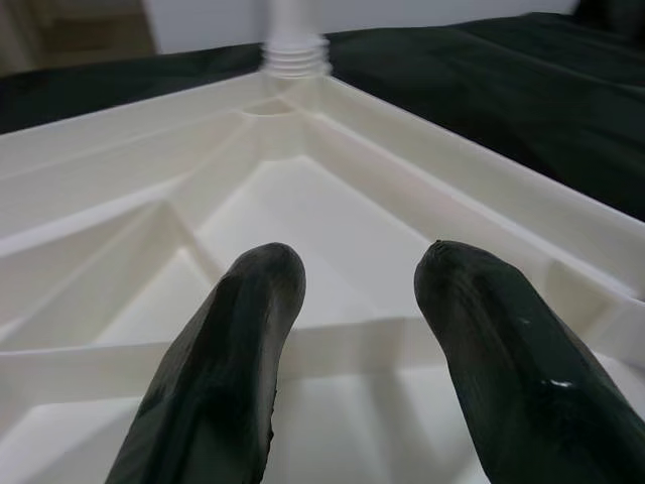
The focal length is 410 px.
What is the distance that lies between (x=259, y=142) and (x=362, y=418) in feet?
0.640

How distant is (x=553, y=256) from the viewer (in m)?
0.185

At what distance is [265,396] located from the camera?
0.224 feet

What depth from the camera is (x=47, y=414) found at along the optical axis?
0.472ft

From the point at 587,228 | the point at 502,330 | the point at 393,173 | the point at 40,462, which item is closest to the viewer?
the point at 502,330

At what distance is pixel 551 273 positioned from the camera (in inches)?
7.21

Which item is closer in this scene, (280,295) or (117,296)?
(280,295)

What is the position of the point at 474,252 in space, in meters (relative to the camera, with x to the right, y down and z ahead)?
(0.030, 0.002, 0.085)

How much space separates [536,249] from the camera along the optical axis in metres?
0.190

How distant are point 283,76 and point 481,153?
0.147 meters

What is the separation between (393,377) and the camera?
0.154 meters

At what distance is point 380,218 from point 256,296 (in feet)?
0.578

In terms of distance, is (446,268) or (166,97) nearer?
(446,268)

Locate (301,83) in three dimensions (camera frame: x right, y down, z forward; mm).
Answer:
(-17, -109, 285)

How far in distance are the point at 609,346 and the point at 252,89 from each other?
0.246 meters

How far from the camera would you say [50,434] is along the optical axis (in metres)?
0.139

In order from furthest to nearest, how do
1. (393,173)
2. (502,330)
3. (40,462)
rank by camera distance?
(393,173) > (40,462) > (502,330)

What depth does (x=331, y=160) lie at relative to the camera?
0.274 metres

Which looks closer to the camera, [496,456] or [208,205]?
[496,456]

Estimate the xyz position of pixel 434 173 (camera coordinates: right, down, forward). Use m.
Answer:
(0.062, -0.039, 0.237)

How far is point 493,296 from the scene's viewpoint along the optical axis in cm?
6.9

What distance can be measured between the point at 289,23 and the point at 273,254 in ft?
0.775
